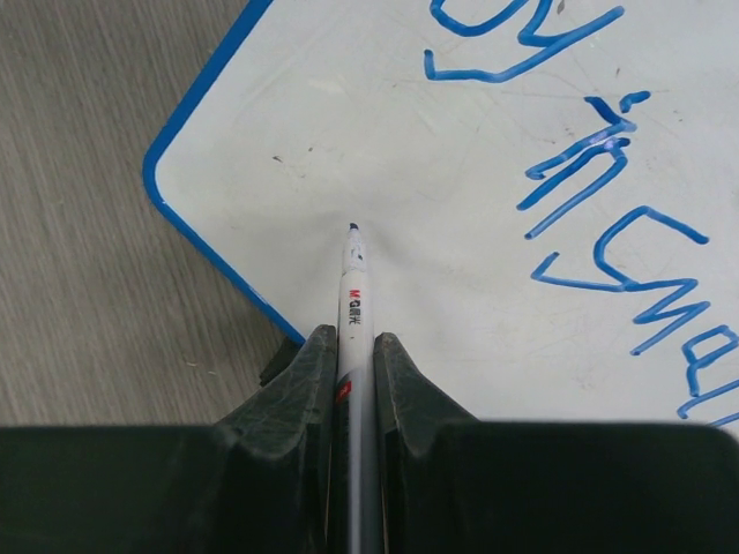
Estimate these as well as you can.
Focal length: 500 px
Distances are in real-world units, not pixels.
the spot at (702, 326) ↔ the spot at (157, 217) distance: 231mm.
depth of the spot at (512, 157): 167mm.
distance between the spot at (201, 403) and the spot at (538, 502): 234mm.
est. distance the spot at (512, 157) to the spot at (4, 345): 222mm.
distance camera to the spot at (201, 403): 242mm.
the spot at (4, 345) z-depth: 212mm.
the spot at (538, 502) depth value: 32mm.
